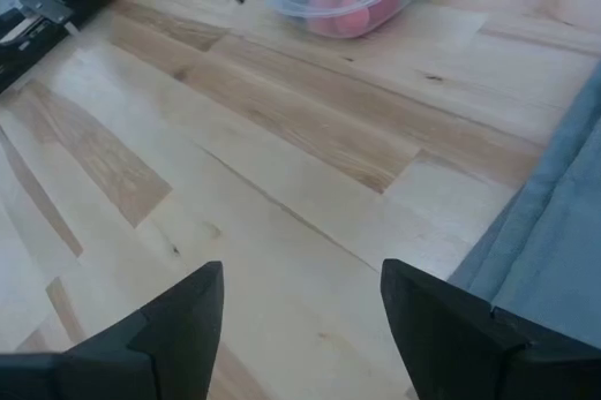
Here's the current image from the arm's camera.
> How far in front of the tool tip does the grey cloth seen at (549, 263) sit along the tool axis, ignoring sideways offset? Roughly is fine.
Approx. 3 inches.
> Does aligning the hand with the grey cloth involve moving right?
Yes.
